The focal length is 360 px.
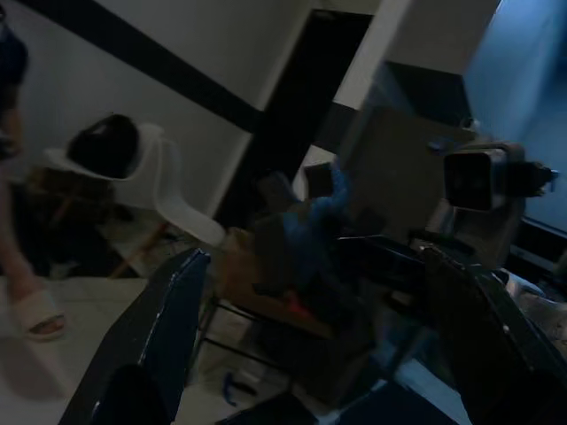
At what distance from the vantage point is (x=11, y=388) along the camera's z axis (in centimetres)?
92.0

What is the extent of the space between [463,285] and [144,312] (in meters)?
0.075

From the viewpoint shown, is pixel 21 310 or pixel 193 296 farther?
pixel 21 310

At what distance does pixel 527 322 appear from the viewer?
7.4cm

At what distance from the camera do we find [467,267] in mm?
90

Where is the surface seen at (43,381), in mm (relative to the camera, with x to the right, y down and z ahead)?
(-648, 454, 954)

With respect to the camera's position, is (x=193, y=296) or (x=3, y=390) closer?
(x=193, y=296)

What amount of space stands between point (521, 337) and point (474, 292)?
0.047ft

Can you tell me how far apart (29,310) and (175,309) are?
1110 millimetres

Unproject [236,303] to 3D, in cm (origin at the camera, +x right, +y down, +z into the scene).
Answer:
(-14.5, 26.5, 103.6)

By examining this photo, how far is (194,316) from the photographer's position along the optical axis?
0.095 m

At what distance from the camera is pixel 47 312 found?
94.8cm

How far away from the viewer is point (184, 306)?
86 mm

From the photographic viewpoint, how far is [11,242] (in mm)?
969

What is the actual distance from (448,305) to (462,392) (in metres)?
0.020

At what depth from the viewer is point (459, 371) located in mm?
83

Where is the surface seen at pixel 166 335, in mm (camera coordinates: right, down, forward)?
(-25, 26, 76)

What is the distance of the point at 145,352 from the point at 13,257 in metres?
1.149

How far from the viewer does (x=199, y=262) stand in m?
0.102
